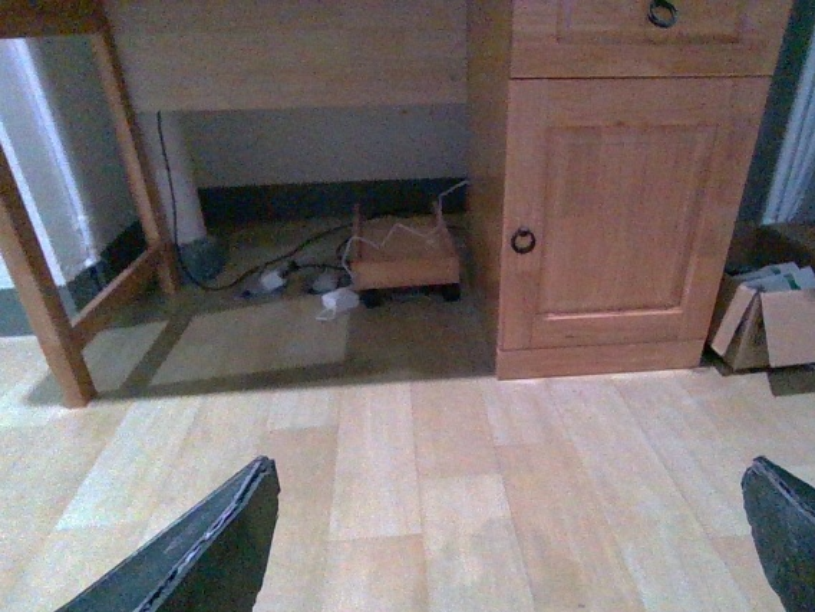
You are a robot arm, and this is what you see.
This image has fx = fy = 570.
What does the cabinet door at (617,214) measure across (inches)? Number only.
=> 15.6
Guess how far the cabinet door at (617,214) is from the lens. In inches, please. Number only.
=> 37.9
